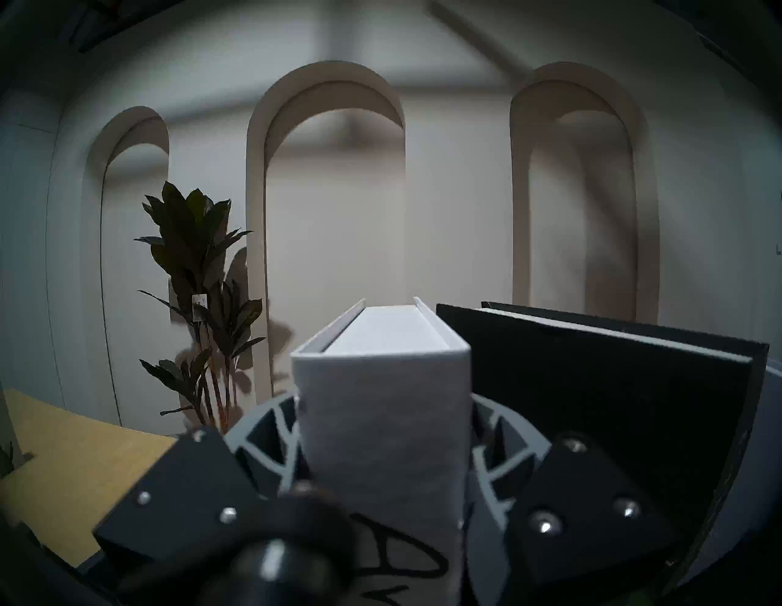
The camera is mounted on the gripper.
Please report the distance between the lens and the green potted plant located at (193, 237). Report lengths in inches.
47.8
